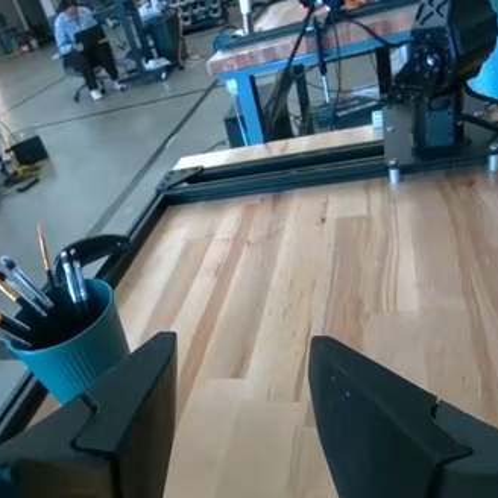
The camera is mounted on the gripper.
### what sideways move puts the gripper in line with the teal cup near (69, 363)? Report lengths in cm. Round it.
left 10 cm

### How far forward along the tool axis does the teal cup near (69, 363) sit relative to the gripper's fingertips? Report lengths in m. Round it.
0.19 m

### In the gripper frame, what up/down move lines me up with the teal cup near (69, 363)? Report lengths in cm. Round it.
down 11 cm

